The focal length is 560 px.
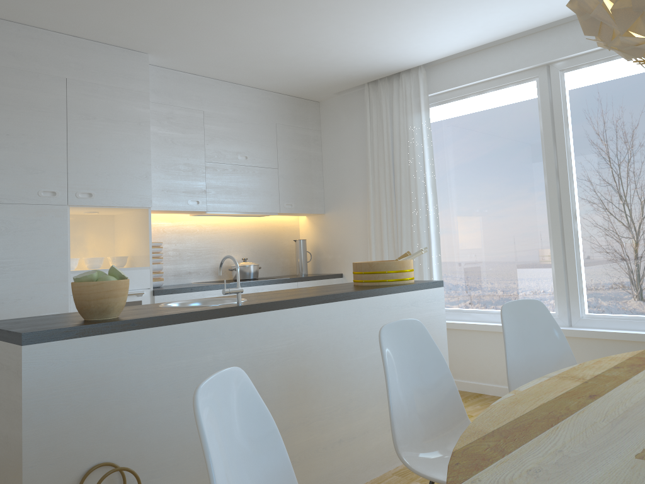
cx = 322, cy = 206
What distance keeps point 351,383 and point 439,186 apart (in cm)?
243

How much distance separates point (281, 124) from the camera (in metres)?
5.33

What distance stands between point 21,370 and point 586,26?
6.51 feet

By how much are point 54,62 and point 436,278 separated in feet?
10.7

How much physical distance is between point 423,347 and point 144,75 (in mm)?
3066

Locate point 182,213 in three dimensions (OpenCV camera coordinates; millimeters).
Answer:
(-1199, 61, 4769)

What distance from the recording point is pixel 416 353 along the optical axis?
201 cm

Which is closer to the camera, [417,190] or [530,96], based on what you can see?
[530,96]

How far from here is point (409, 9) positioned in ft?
11.9

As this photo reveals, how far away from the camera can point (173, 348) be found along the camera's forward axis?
2113mm

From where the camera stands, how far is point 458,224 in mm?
4653

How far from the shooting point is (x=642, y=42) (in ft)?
4.77

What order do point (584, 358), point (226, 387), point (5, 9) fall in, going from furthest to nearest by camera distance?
point (584, 358), point (5, 9), point (226, 387)

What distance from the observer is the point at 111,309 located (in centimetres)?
204

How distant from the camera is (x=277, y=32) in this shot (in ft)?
12.8

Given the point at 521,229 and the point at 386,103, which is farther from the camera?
the point at 386,103

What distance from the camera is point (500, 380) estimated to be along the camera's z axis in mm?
4260

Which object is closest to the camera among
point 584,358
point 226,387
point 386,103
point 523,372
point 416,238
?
point 226,387

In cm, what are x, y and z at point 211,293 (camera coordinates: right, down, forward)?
(-87, 68, 436)

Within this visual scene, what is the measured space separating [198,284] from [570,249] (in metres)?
2.88

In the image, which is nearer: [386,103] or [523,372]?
[523,372]

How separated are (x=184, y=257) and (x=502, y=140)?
2844 mm

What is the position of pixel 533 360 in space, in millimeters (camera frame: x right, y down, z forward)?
(927, 672, 2444)
